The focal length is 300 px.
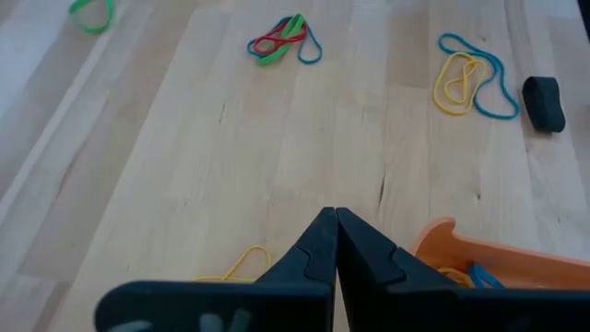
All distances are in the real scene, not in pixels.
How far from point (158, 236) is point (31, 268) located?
10.1 centimetres

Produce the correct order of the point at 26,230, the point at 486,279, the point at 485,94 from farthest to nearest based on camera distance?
the point at 485,94 > the point at 26,230 > the point at 486,279

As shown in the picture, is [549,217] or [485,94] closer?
[549,217]

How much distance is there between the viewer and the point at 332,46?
1.113ft

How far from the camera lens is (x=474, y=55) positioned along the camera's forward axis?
336mm

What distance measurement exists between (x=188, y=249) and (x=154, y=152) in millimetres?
101

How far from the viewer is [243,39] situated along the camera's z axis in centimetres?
34.2

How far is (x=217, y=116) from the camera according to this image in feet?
0.985

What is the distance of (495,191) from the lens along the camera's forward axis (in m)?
0.272

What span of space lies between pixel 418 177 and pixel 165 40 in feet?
1.030

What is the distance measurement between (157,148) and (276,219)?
13.4 centimetres

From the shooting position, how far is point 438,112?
0.305 m

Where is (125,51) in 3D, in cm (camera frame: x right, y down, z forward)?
(-19.4, -13.3, 33.4)

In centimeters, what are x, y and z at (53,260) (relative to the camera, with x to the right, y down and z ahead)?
(-20.1, 7.5, 24.3)

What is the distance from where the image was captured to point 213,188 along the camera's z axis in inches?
10.63

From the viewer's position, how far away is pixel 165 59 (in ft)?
1.079

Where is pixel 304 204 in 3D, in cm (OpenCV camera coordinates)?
(0.6, 3.1, 26.5)

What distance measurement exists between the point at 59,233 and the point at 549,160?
1.484 ft

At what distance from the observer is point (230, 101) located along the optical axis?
30.8 cm

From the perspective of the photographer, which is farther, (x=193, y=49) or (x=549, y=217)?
(x=193, y=49)

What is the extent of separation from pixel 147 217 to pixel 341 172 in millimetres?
176

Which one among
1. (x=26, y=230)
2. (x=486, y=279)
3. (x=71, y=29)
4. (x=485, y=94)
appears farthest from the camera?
(x=71, y=29)

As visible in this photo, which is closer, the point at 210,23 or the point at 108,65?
the point at 108,65
